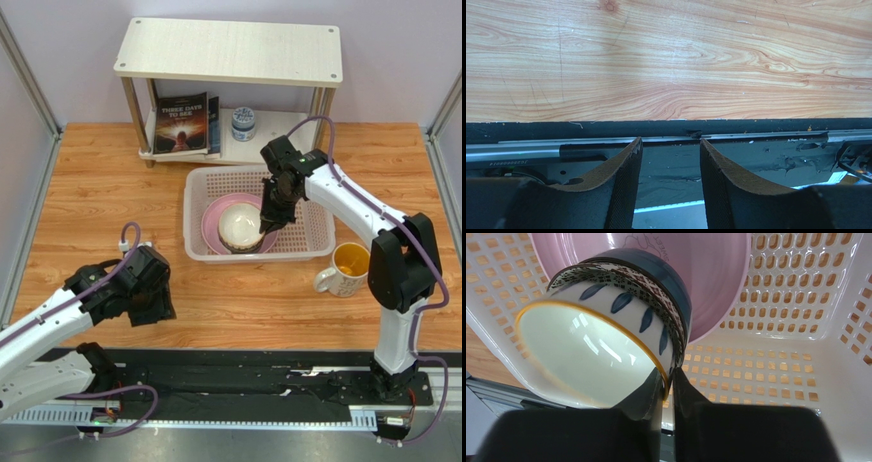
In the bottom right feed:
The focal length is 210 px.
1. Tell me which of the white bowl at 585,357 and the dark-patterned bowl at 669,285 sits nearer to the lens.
the dark-patterned bowl
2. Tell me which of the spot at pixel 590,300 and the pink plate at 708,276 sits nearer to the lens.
the spot at pixel 590,300
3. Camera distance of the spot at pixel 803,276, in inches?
about 6.8 in
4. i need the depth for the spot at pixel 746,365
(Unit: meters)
about 0.206 m
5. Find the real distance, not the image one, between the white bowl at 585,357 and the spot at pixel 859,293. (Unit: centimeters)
about 22.3 cm
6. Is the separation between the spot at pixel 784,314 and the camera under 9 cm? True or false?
false
